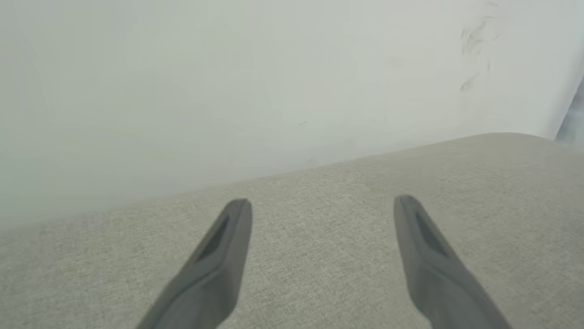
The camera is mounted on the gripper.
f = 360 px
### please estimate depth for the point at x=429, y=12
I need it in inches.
From where the picture was taken, the point at x=429, y=12 is about 22.0in away.

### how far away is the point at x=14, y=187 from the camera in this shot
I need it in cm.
Relative to the camera, the point at x=14, y=187 sits at a depth of 40.3cm.

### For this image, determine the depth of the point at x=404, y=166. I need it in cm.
The point at x=404, y=166 lies at roughly 37.0cm from the camera.

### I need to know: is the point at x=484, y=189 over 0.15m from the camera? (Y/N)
Y.

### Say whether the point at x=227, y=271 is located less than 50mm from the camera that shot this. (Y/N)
N.

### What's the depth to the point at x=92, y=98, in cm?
In this image, the depth of the point at x=92, y=98 is roughly 40.3cm.

